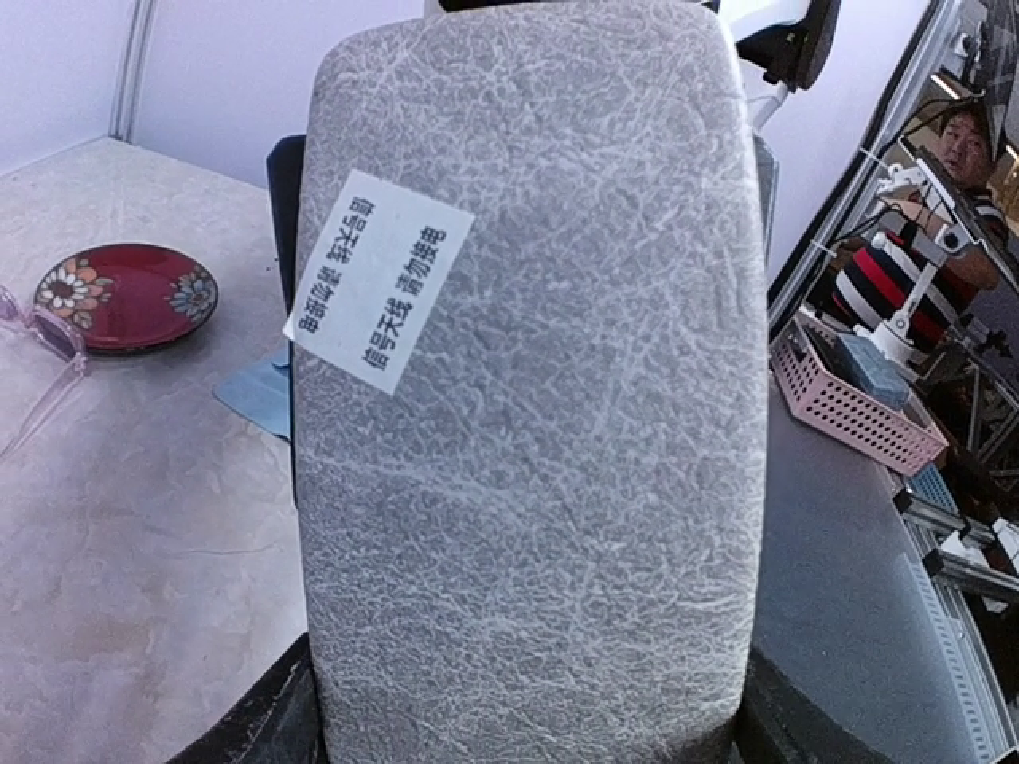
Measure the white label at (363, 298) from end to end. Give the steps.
True size ≈ 2.6 cm
Endpoints: (333, 364), (413, 192)
Apparent size = sqrt((413 - 333)^2 + (364 - 192)^2) = 190 px
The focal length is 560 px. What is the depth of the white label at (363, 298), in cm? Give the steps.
Distance = focal length * true size / apparent size = 560 * 2.6 / 190 = 7.7 cm
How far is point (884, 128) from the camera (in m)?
0.564
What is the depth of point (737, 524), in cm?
6.6
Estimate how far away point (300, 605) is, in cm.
27.1
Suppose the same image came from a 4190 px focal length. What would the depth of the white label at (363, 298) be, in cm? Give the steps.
Distance = focal length * true size / apparent size = 4190 * 2.6 / 190 = 57.3 cm
